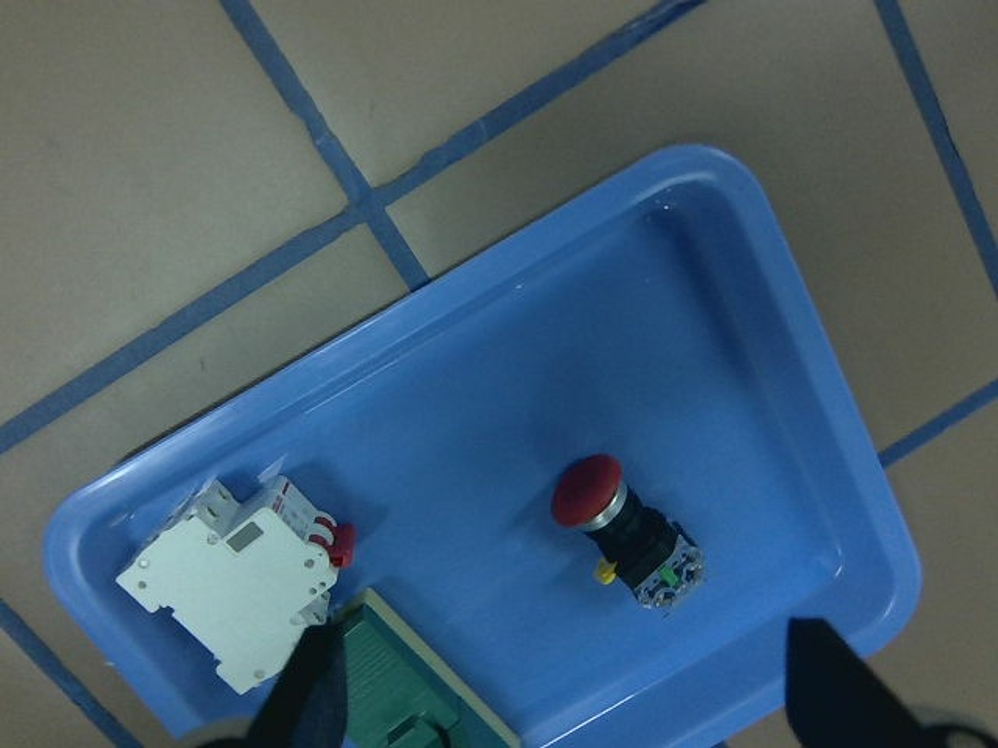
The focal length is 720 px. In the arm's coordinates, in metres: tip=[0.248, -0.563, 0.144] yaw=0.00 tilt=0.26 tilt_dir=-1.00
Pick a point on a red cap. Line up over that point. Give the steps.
Red cap: pixel (587, 486)
Going straight down, the gripper lands at: (481, 403)
Error right in the picture ≈ 0.041 m
Error up in the picture ≈ -0.033 m
Picture right, in the arm's axes = (cos(yaw), sin(yaw)) = (cos(0.00), sin(0.00)) = (1.000, 0.000)
Picture up, in the arm's axes = (-sin(yaw), cos(yaw)) = (0.000, 1.000)
Move = error right · picture right + error up · picture up = 0.041 · (1.000, 0.000) + (-0.033) · (0.000, 1.000) = (0.041, -0.033) m
Target = tip + move = (0.248, -0.563) + (0.041, -0.033) = (0.289, -0.596) m
Distance to move = √(0.041² + (-0.033)²) = 0.053 m
Lined up before moving (within 0.02 m)? 0.053 ≥ 0.02, so no
